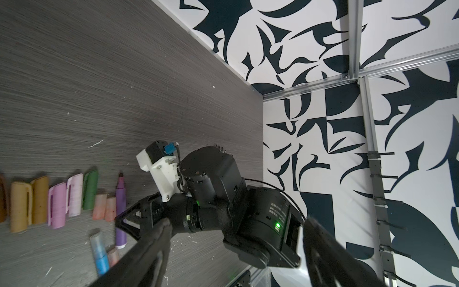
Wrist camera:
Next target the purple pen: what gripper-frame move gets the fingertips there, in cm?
left by 20.8 centimetres; down by 20.6 centimetres; forward by 12.1 centimetres
